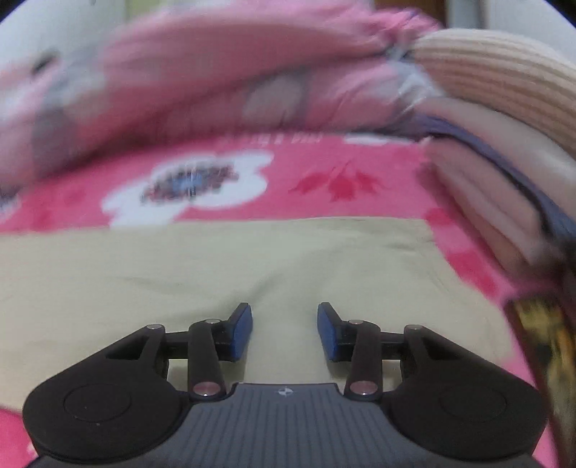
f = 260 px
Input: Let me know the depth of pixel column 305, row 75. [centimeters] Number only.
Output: 47.4
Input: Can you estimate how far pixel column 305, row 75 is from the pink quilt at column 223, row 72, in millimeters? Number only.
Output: 167
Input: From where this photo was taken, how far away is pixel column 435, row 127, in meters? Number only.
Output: 0.300
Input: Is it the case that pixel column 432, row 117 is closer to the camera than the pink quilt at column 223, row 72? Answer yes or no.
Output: Yes
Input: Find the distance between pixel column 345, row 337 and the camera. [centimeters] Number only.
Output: 9.3
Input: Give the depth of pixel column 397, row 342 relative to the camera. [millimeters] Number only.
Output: 88
